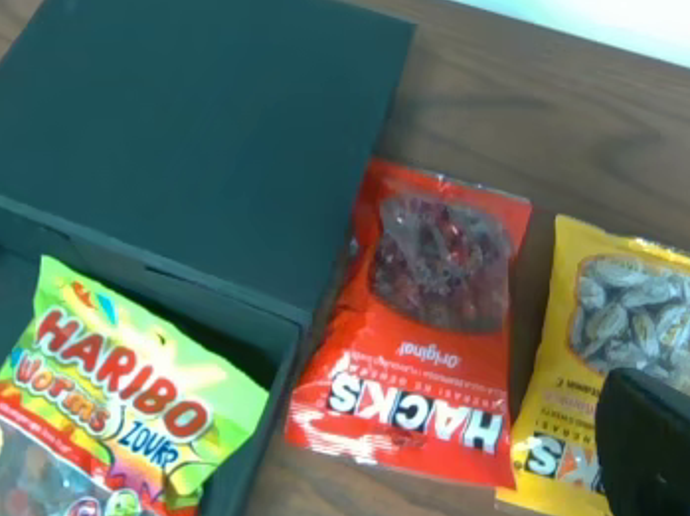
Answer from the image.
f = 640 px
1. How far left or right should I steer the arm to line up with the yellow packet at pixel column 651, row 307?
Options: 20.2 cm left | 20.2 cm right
20.2 cm right
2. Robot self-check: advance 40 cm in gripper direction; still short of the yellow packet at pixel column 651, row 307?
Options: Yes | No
No
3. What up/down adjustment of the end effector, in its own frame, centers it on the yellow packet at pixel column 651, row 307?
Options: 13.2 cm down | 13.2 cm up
13.2 cm down
